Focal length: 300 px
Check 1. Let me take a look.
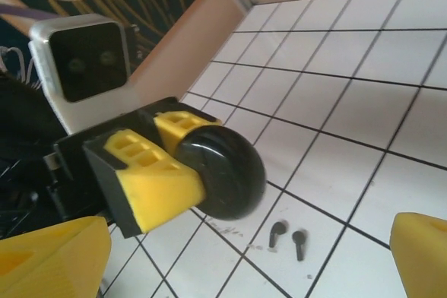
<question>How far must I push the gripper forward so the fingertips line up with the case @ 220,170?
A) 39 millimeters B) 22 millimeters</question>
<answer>A</answer>
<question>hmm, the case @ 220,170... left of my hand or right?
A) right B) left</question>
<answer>B</answer>
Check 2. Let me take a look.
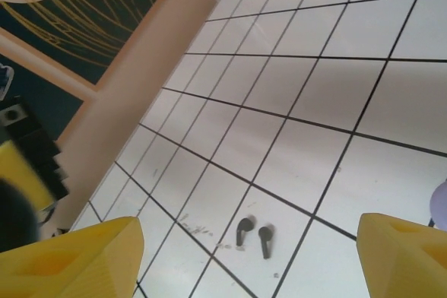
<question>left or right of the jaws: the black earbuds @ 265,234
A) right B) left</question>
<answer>A</answer>
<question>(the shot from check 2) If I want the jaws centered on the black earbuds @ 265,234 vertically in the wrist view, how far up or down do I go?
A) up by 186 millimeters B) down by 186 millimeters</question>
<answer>B</answer>
